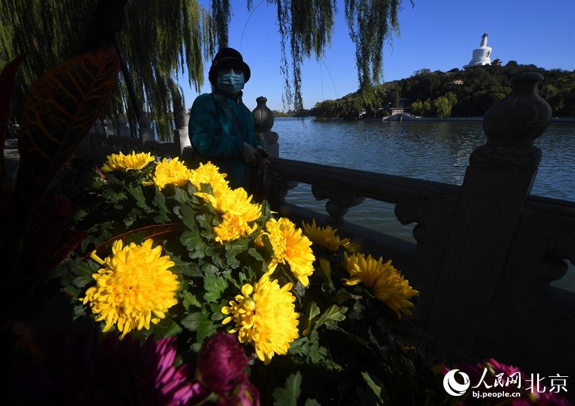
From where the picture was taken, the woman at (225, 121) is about 2.45 metres away.
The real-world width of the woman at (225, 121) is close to 0.44 metres.
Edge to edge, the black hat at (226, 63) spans 0.26 metres.
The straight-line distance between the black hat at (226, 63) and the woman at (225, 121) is 0.39 metres.
